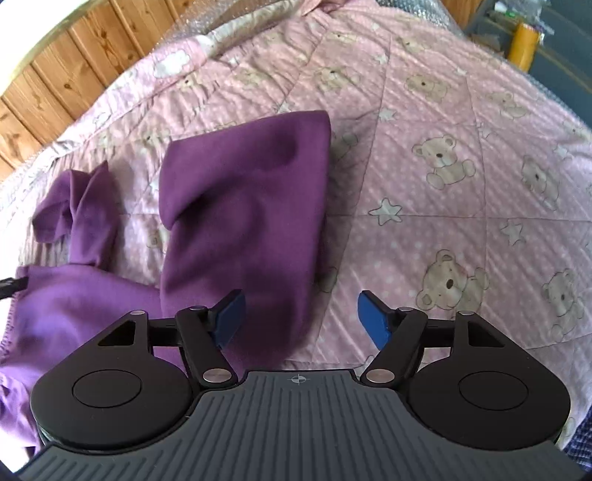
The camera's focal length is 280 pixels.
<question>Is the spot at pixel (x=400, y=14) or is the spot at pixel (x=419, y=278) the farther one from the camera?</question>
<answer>the spot at pixel (x=400, y=14)</answer>
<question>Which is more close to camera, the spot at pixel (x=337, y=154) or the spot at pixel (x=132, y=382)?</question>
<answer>the spot at pixel (x=132, y=382)</answer>
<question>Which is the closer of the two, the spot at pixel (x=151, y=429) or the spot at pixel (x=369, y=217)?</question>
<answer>the spot at pixel (x=151, y=429)</answer>
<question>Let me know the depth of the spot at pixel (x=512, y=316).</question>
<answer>15.4 cm</answer>
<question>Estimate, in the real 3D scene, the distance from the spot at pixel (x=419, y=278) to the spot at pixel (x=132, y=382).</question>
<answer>17.7 cm</answer>
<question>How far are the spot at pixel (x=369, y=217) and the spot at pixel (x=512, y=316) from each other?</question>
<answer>13.8 cm</answer>
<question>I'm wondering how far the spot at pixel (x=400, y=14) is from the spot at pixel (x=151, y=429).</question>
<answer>63.0 cm</answer>
